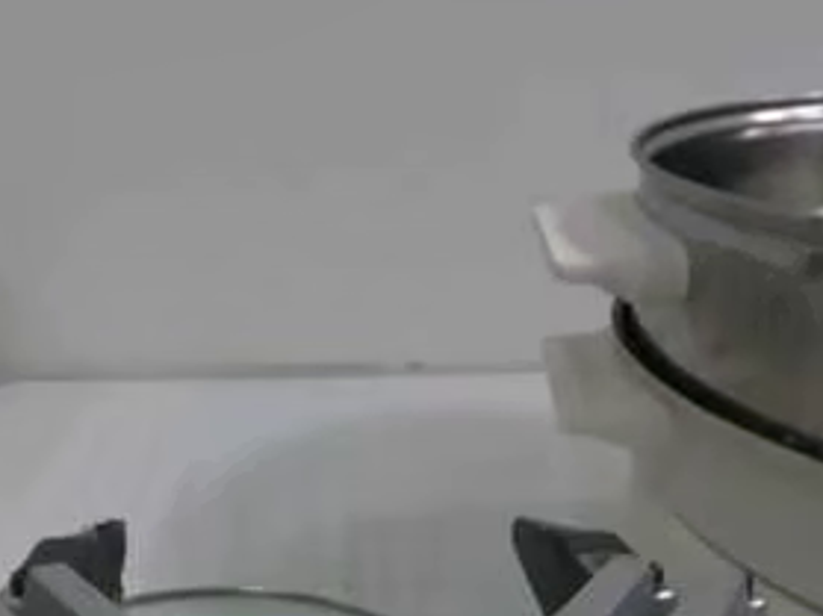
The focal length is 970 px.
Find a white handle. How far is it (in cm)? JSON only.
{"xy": [612, 254], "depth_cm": 33.5}
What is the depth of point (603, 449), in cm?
59.2
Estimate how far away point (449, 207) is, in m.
0.68
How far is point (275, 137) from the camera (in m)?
0.67
